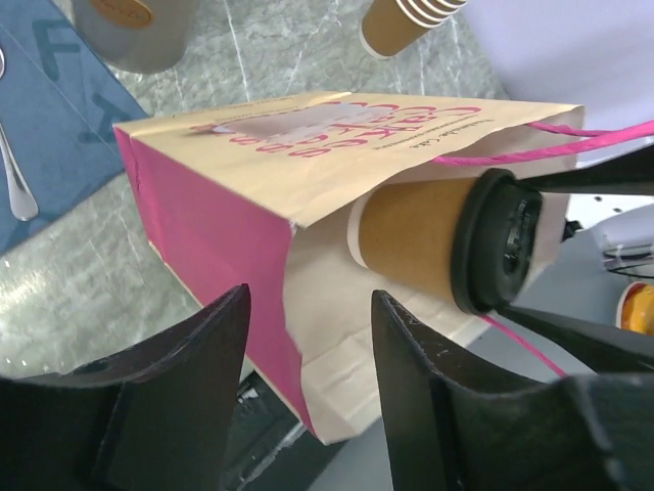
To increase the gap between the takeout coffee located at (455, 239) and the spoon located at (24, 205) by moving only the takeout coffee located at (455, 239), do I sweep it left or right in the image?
right
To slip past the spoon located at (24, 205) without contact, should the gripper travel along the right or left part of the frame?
right
